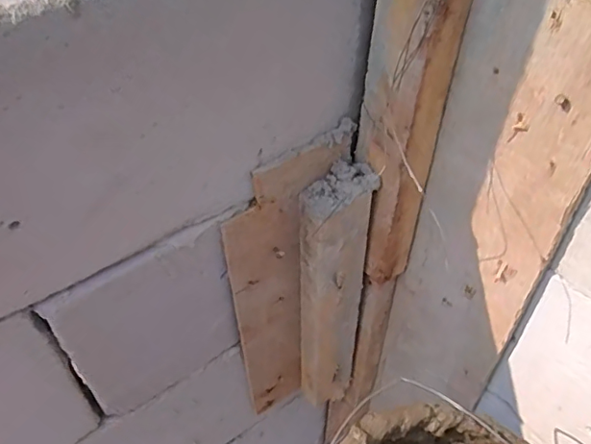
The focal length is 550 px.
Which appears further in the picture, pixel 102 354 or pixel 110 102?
pixel 102 354

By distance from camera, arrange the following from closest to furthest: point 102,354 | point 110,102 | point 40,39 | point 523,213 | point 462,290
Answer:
point 40,39
point 110,102
point 523,213
point 102,354
point 462,290

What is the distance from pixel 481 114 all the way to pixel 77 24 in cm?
28.4

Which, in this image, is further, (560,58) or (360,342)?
(360,342)

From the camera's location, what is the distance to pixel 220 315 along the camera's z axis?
0.533 metres

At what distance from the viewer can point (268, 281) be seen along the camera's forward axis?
20.92 inches

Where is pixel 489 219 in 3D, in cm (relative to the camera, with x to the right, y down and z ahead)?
(16.0, -0.2, 45.0)

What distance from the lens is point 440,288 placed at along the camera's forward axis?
53.9cm

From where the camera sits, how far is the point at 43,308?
399mm

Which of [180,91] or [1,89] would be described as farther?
[180,91]

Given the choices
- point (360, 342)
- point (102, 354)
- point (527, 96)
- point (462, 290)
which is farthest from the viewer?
point (360, 342)

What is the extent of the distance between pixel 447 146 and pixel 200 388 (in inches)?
14.48

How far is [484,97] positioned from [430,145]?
0.214 feet

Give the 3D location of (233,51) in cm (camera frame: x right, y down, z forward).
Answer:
(-4.1, -11.4, 37.1)

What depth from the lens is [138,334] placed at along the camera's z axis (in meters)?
0.479

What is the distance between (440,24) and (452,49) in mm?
28

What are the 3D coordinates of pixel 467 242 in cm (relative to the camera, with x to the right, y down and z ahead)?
(15.4, 1.9, 48.6)

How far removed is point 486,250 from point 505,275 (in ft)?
0.086

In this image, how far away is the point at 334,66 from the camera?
426mm

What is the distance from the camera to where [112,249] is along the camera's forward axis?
40.9 cm

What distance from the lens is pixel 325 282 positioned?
521 mm

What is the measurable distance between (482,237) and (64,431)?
418 millimetres

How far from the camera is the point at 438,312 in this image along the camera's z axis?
0.556 meters
